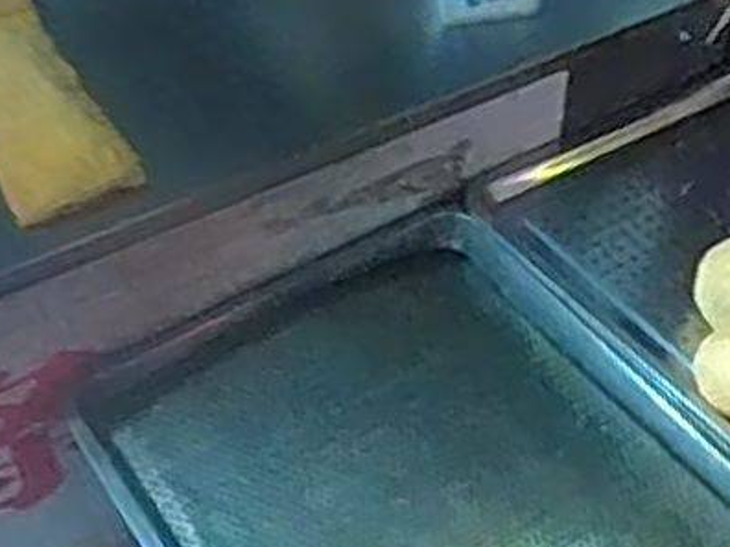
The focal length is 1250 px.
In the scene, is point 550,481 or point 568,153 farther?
point 568,153

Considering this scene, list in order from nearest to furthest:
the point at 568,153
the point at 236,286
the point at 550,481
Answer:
the point at 550,481, the point at 236,286, the point at 568,153

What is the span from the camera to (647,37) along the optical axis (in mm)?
1207

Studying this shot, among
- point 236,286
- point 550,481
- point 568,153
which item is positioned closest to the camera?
point 550,481

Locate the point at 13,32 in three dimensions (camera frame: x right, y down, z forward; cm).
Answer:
(-29.4, -20.3, 107.0)

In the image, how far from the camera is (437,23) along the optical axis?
1176mm

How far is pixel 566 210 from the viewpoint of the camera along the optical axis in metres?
1.173

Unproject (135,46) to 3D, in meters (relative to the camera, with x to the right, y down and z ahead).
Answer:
(-0.242, -0.239, 1.339)

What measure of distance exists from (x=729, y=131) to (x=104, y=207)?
61.8 cm

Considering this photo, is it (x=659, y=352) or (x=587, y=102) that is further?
(x=587, y=102)

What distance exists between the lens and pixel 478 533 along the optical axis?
3.070ft

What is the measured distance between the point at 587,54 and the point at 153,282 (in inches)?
18.71

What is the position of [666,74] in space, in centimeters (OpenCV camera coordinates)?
(30.2, -20.0, 124.3)

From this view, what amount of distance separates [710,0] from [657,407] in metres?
0.468

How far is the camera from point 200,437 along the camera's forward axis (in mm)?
979

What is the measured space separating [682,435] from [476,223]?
29.5cm

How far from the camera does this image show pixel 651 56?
4.006 ft

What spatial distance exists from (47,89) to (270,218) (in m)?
0.203

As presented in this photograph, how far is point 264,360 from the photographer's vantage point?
1.034 m

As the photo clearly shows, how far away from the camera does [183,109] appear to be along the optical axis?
1.354m

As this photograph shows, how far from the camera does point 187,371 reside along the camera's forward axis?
1.033 metres

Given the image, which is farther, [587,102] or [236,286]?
[587,102]

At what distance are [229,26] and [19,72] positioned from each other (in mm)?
362
